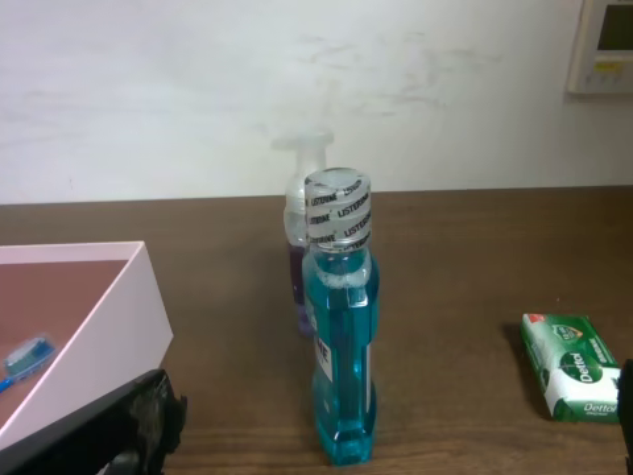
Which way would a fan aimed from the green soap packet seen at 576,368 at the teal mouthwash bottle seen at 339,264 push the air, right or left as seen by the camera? left
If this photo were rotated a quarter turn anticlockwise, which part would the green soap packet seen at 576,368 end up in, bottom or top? top
